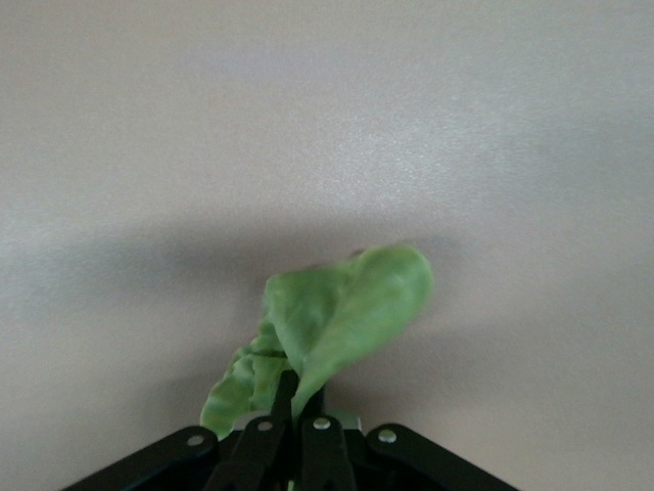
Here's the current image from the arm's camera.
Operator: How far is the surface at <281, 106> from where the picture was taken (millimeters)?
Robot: 156
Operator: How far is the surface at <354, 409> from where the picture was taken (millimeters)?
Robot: 168
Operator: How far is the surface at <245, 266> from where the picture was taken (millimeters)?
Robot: 163
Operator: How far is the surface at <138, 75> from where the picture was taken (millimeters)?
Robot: 156
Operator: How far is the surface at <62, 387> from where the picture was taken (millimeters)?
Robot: 169
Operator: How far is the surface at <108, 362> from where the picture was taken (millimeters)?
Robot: 168
